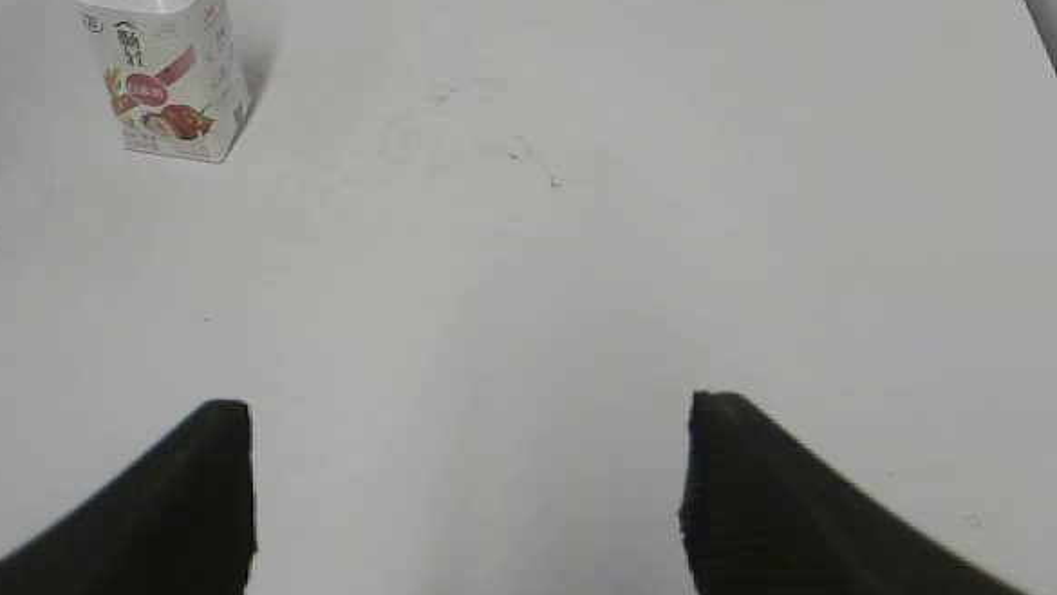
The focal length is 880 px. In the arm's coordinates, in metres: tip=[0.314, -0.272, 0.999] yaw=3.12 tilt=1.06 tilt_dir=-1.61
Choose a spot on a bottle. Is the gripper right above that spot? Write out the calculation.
Bottle: at (165, 46)
Where the gripper would land: below the image
Error right in the image ≈ -0.130 m
Error up in the image ≈ 0.278 m
Image right, in the arm's axes = (cos(yaw), sin(yaw)) = (cos(3.12), sin(3.12)) = (-1.000, 0.022)
Image up, in the arm's axes = (-sin(yaw), cos(yaw)) = (-0.022, -1.000)
Move = error right · image right + error up · image up = -0.130 · (-1.000, 0.022) + 0.278 · (-0.022, -1.000) = (0.124, -0.281) m
New position = tip + move = (0.314, -0.272) + (0.124, -0.281) = (0.438, -0.553) m
Length of the move = √(0.124² + (-0.281)²) = 0.307 m
Lined up (within 0.02 m)? 0.307 ≥ 0.02, so no
